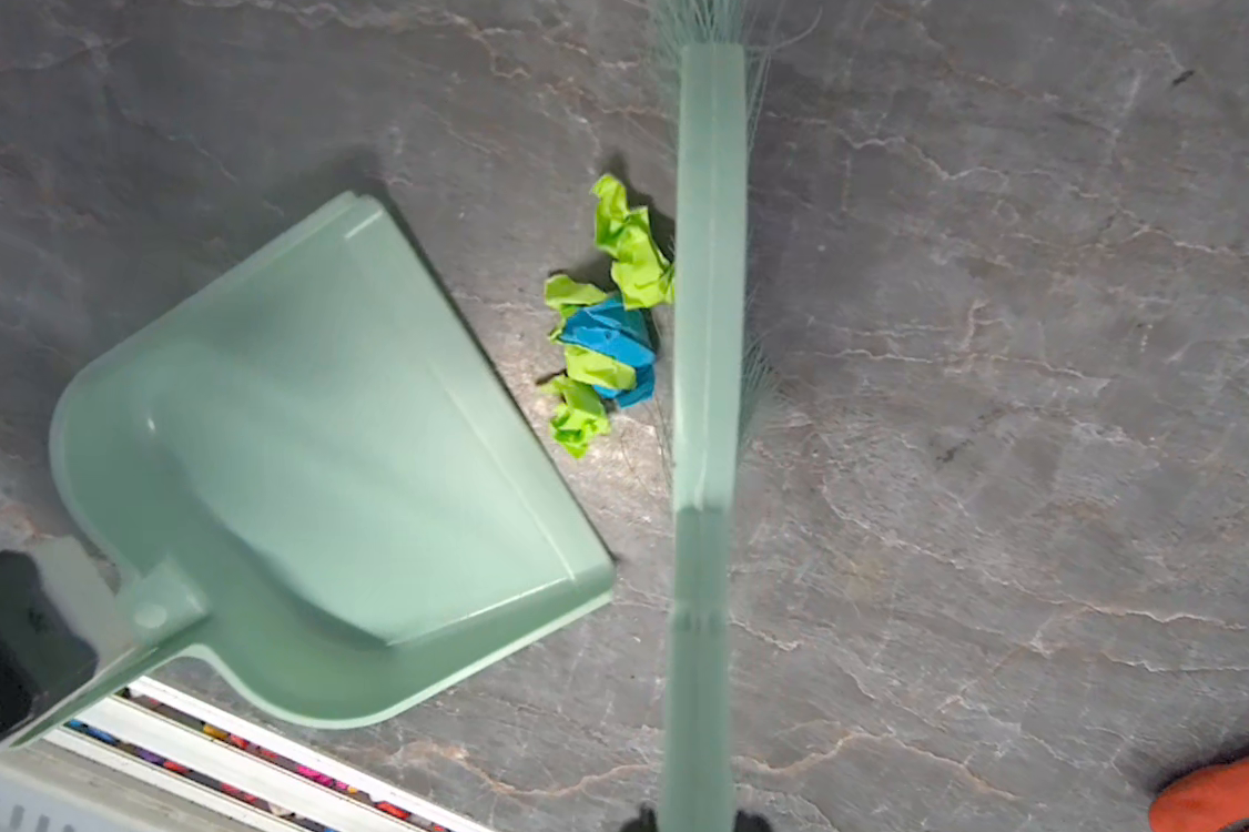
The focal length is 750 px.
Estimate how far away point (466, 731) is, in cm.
30.5
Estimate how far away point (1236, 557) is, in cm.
25.8
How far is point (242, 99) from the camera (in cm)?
20.5
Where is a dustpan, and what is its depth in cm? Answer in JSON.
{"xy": [308, 478], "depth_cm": 25.5}
